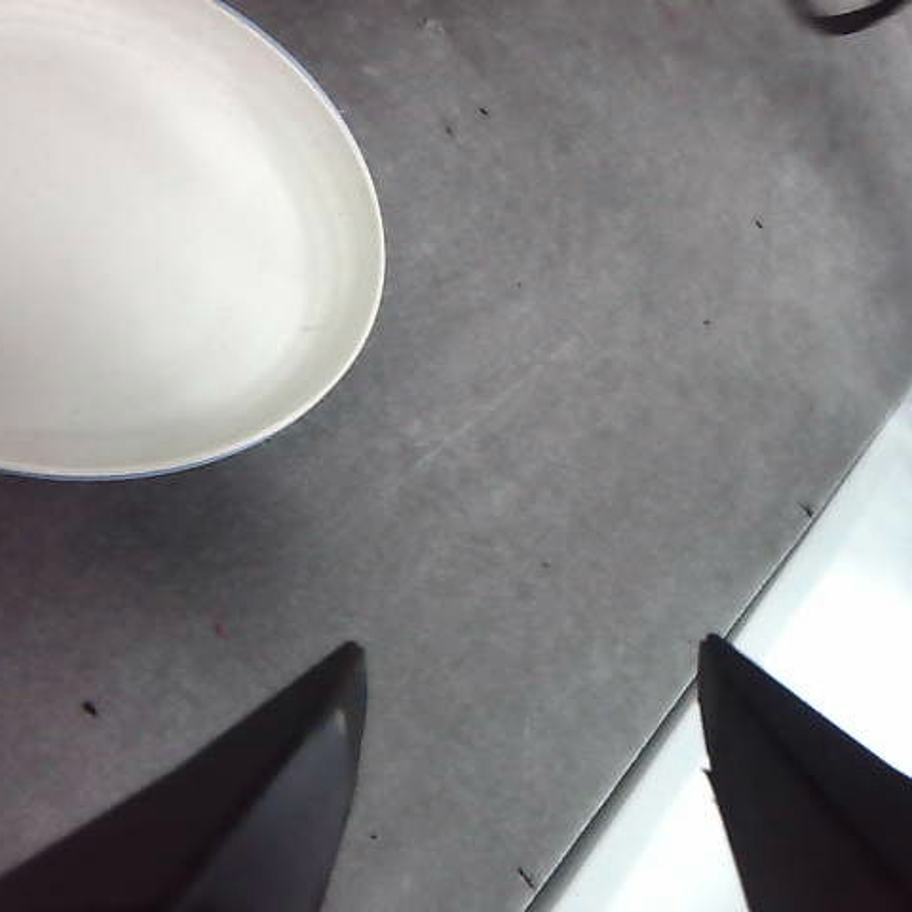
The white plate located at [101, 228]: how far in front of the fingers, along the direction the hand points? 20.8 centimeters
Need to align with the white plate located at [101, 228]: what's my horizontal and vertical correction? left 15.3 centimeters, then up 4.0 centimeters
